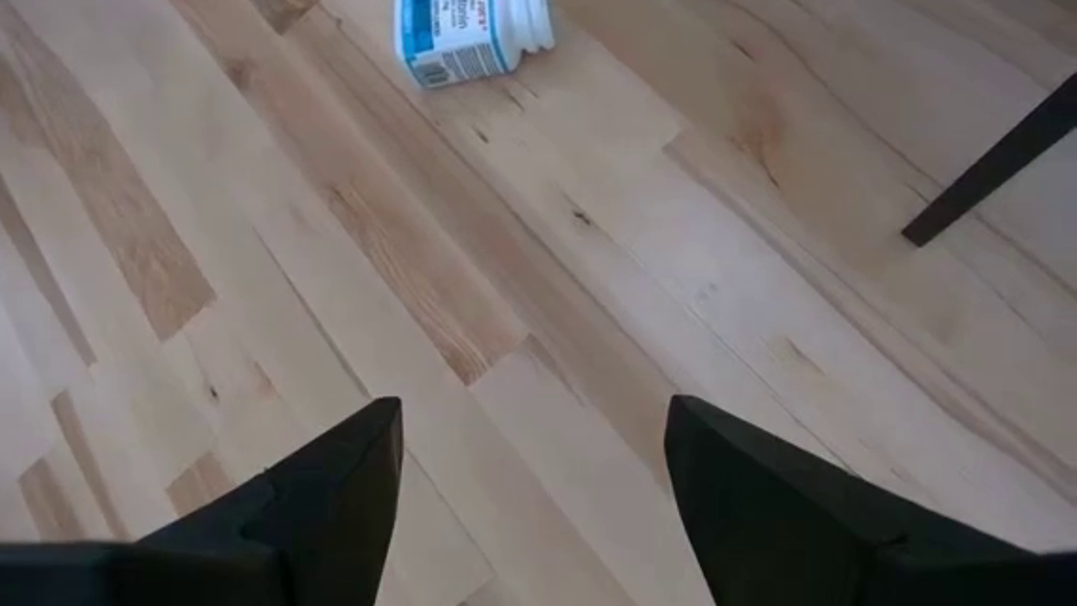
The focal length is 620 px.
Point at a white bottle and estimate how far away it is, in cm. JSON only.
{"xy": [470, 19], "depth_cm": 31.8}
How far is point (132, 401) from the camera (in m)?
0.374
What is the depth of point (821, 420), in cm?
27.1
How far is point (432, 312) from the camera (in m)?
0.332
